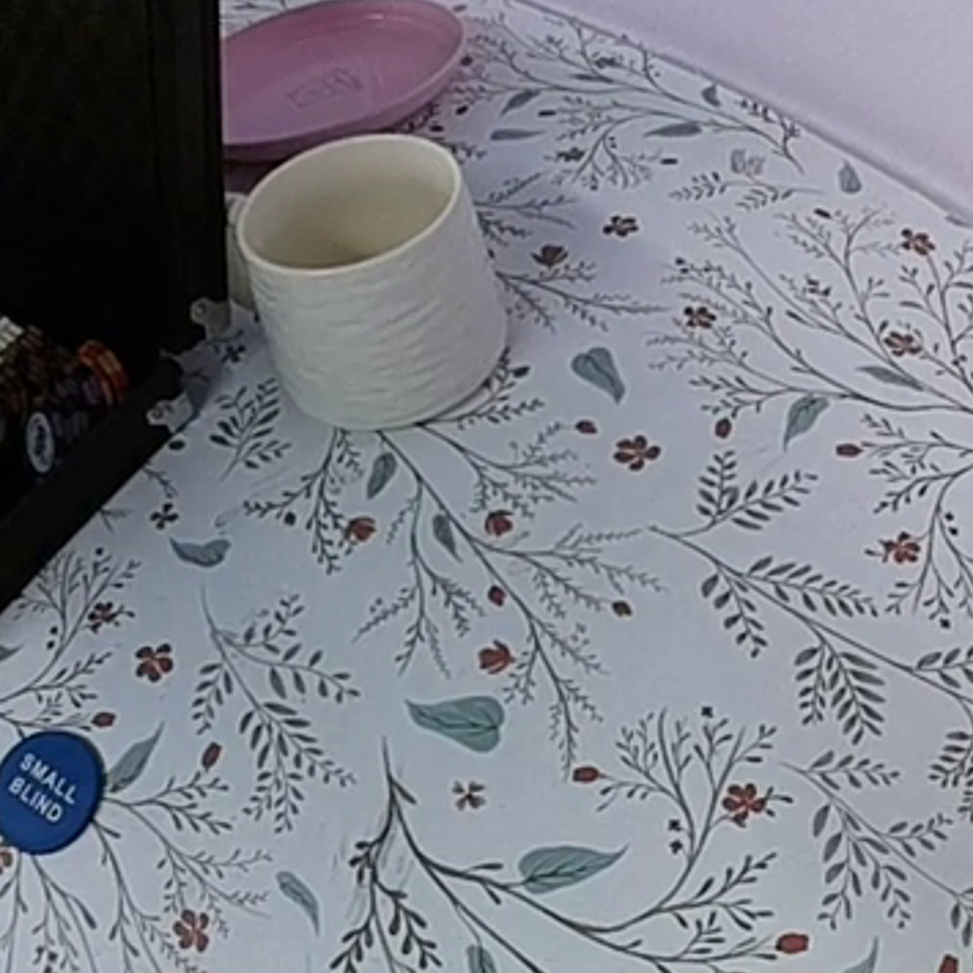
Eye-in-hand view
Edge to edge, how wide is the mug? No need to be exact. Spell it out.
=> nine centimetres
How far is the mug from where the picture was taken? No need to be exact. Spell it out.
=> thirty-two centimetres
